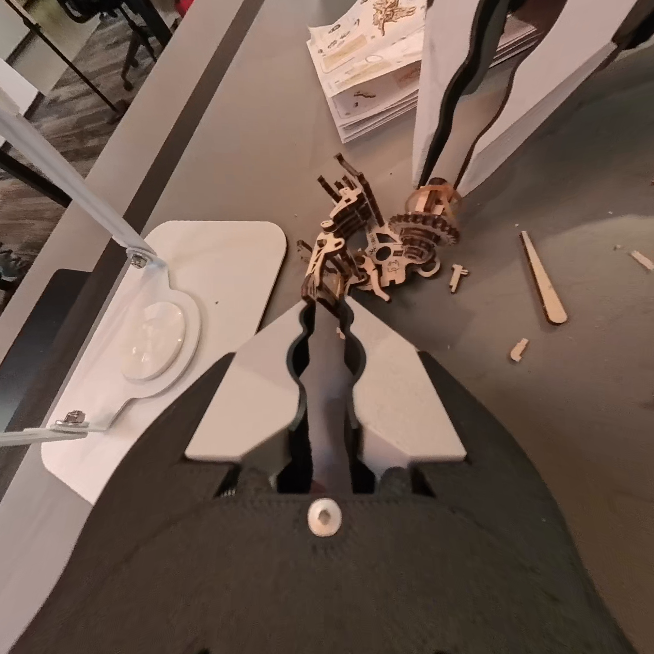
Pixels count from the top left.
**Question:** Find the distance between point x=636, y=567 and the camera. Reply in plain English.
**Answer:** Depth: 9.7cm.

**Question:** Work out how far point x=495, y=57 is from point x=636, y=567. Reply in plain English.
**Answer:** Approximately 29.1cm.

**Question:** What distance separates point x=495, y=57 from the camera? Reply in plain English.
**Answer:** It's about 19.3cm away.

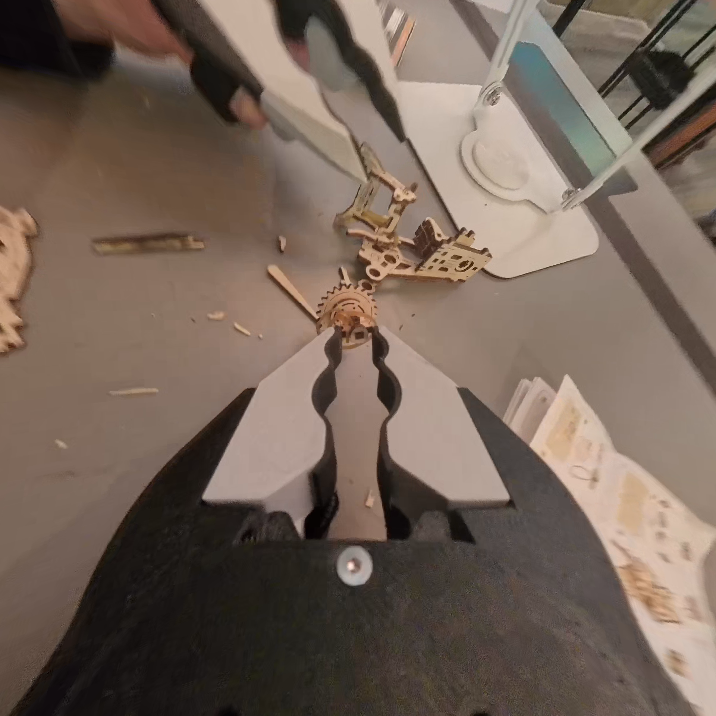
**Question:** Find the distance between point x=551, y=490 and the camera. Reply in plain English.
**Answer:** Depth: 6.5cm.

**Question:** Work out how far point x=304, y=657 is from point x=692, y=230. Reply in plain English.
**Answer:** Approximately 58.0cm.

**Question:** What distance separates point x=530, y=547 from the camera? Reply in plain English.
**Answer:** It's about 5.6cm away.

